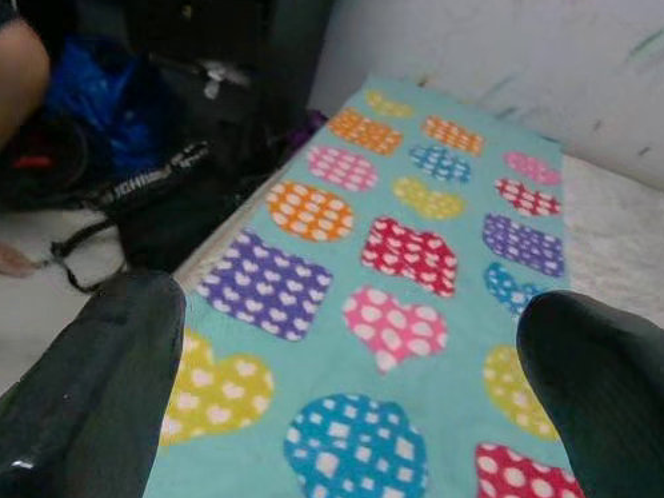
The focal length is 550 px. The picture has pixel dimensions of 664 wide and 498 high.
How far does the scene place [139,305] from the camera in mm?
83

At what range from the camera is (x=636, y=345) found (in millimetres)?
75

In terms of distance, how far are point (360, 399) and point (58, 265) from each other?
88.1 centimetres

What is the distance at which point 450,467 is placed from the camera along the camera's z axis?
0.488 m

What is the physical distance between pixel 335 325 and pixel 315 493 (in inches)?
8.12

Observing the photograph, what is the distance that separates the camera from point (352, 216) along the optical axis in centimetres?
79.3

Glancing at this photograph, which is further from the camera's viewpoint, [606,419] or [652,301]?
[652,301]

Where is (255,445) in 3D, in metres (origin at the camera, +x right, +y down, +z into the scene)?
(-0.066, 0.167, 0.449)

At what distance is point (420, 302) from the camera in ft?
2.220

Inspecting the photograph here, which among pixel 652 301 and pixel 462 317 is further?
pixel 652 301

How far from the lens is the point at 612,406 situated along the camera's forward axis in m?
0.075

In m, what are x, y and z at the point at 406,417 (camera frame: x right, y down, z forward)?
(0.072, 0.165, 0.522)

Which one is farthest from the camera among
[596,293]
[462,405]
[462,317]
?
[596,293]

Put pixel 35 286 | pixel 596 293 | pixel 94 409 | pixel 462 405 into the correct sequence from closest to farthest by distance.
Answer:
pixel 94 409 < pixel 462 405 < pixel 596 293 < pixel 35 286

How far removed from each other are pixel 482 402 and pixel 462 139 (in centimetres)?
72.8

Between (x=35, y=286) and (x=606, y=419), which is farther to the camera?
(x=35, y=286)

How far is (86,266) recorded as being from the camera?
3.777 ft

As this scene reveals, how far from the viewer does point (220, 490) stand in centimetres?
40.9

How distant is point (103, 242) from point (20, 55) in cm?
46.7

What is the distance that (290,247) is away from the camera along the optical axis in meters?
0.688

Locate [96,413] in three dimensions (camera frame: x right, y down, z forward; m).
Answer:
(-0.028, 0.019, 0.062)

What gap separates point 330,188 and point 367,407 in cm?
40.4
